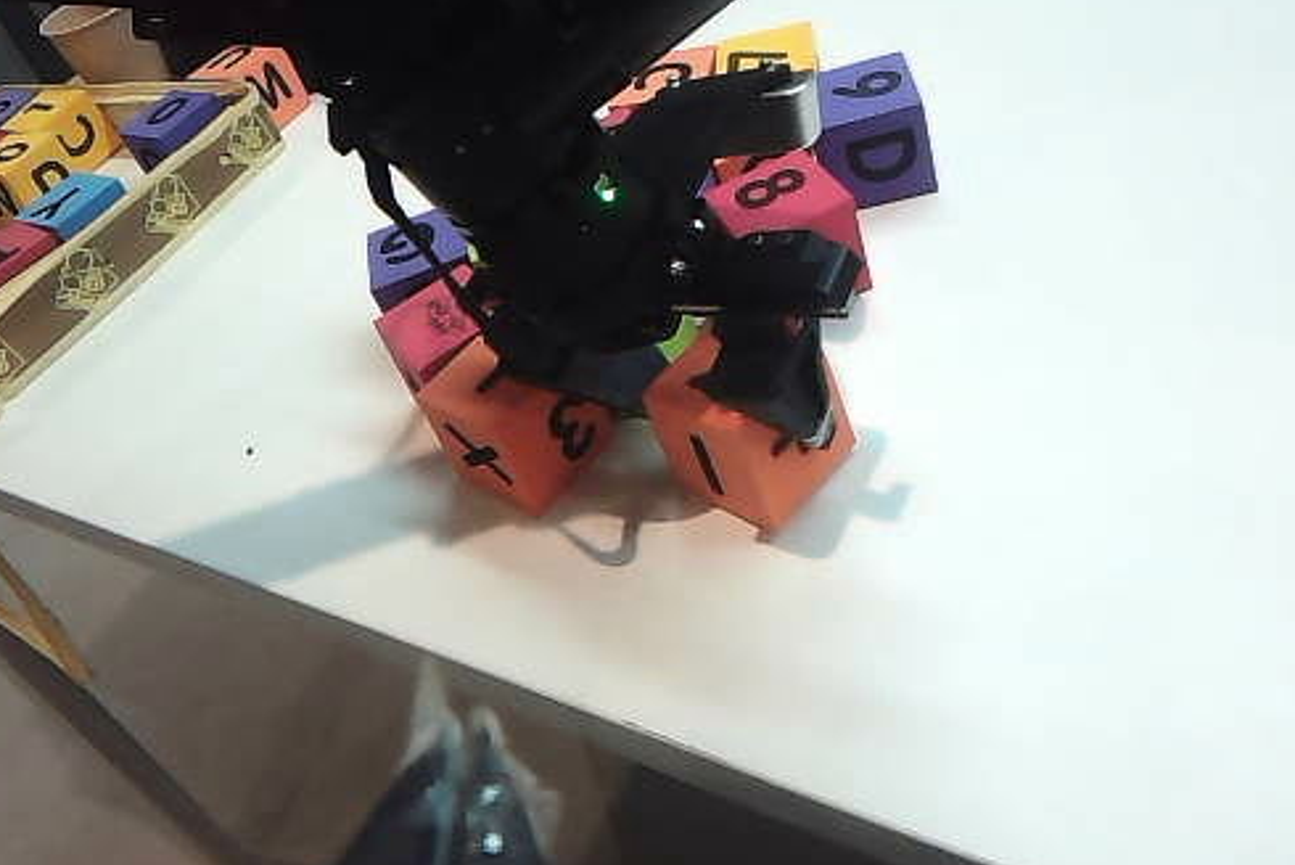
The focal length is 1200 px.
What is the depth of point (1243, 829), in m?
0.32
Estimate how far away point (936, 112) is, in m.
0.61
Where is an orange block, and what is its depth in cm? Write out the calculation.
Position in the image: (519, 440)
Endpoints: (429, 384), (579, 468)
Span in the image = sqrt((579 - 429)^2 + (468 - 384)^2) = 172 px
Real span: about 7.0 cm
Distance = focal length * real span / span in the image = 1200 * 7.0 / 172 = 48.8 cm
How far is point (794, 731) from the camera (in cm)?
37.8
